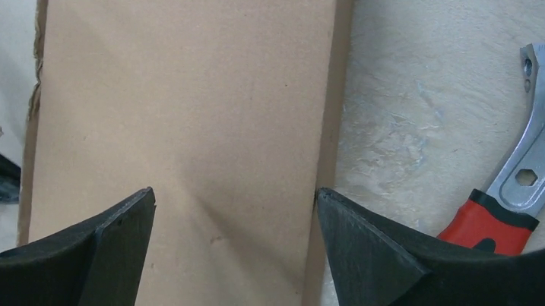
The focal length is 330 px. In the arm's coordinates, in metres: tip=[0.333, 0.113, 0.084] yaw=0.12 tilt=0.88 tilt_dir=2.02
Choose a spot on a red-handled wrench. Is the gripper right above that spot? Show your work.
Red-handled wrench: at (495, 222)
Where the gripper would land: (243, 183)
Error right in the picture ≈ 0.113 m
Error up in the picture ≈ -0.020 m
Picture right, in the arm's axes = (cos(yaw), sin(yaw)) = (cos(0.12), sin(0.12)) = (0.993, 0.120)
Picture up, in the arm's axes = (-sin(yaw), cos(yaw)) = (-0.120, 0.993)
Move = error right * picture right + error up * picture up = 0.113 * (0.993, 0.120) + (-0.020) * (-0.120, 0.993) = (0.115, -0.006) m
New position = tip + move = (0.333, 0.113) + (0.115, -0.006) = (0.448, 0.107) m
Distance to move = sqrt(0.115^2 + (-0.006)^2) = 0.115 m
Lined up (within 0.02 m)? 0.115 >= 0.02, so no
